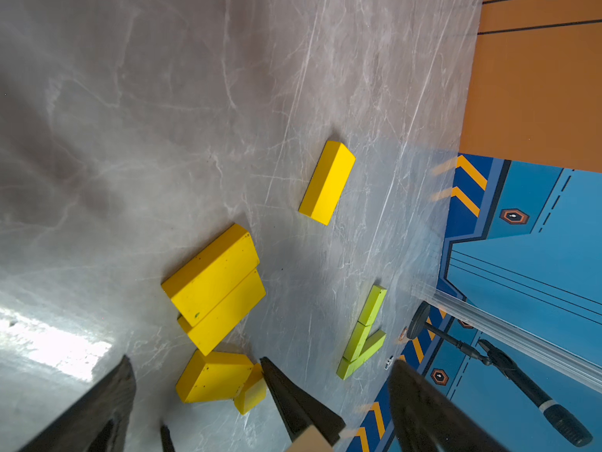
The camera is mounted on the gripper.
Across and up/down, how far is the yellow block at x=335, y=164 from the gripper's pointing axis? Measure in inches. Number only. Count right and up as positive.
2.3, 1.4
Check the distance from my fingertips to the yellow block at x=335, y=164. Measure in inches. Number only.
6.3
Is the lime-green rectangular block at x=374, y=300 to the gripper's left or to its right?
right
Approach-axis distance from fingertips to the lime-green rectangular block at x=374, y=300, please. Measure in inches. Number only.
9.9
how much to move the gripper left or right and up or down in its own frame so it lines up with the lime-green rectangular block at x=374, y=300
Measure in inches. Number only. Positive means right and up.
6.8, -7.5
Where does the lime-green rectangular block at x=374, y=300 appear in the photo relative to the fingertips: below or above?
above
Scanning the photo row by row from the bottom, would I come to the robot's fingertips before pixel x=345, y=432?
no
